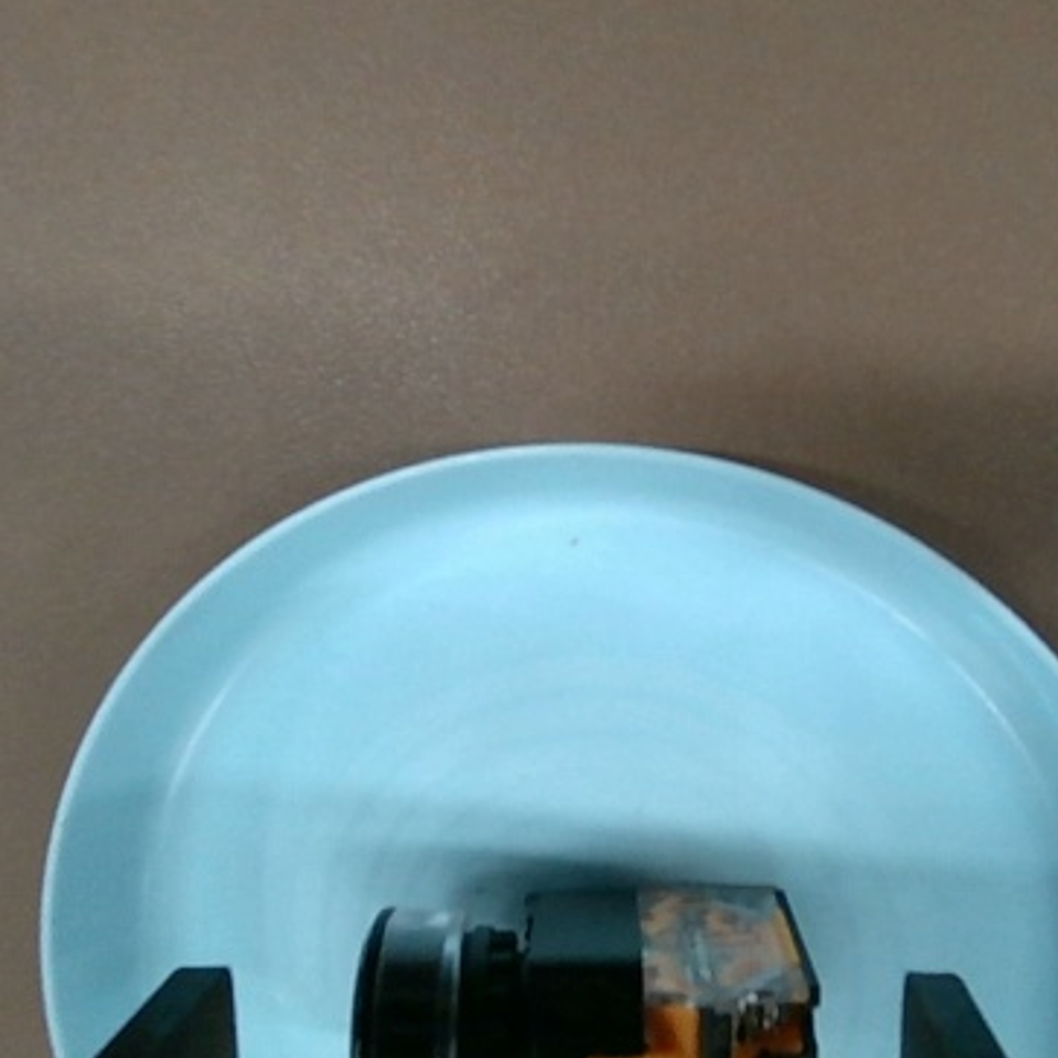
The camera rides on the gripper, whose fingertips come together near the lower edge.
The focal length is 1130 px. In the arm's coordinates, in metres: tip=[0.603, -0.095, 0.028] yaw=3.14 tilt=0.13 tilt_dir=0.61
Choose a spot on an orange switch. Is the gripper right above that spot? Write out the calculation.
Orange switch: pixel (584, 1027)
Going straight down, the gripper lands at: (567, 1034)
Error right in the image ≈ 0.004 m
Error up in the image ≈ 0.004 m
Image right, in the arm's axes = (cos(yaw), sin(yaw)) = (cos(3.14), sin(3.14)) = (-1.000, 0.002)
Image up, in the arm's axes = (-sin(yaw), cos(yaw)) = (-0.002, -1.000)
Move = error right * image right + error up * image up = 0.004 * (-1.000, 0.002) + 0.004 * (-0.002, -1.000) = (-0.004, -0.004) m
New position = tip + move = (0.603, -0.095) + (-0.004, -0.004) = (0.599, -0.099) m
Distance to move = sqrt((-0.004)^2 + (-0.004)^2) = 0.006 m
Lined up (within 0.02 m)? 0.006 < 0.02, so yes
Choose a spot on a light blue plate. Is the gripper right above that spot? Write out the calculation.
Light blue plate: pixel (572, 651)
Going straight down, the gripper lands at: (567, 1034)
Error right in the image ≈ -0.001 m
Error up in the image ≈ 0.051 m
Image right, in the arm's axes = (cos(yaw), sin(yaw)) = (cos(3.14), sin(3.14)) = (-1.000, 0.002)
Image up, in the arm's axes = (-sin(yaw), cos(yaw)) = (-0.002, -1.000)
Move = error right * image right + error up * image up = -0.001 * (-1.000, 0.002) + 0.051 * (-0.002, -1.000) = (0.001, -0.051) m
New position = tip + move = (0.603, -0.095) + (0.001, -0.051) = (0.604, -0.146) m
Distance to move = sqrt(0.001^2 + (-0.051)^2) = 0.051 m
Lined up (within 0.02 m)? 0.051 >= 0.02, so no
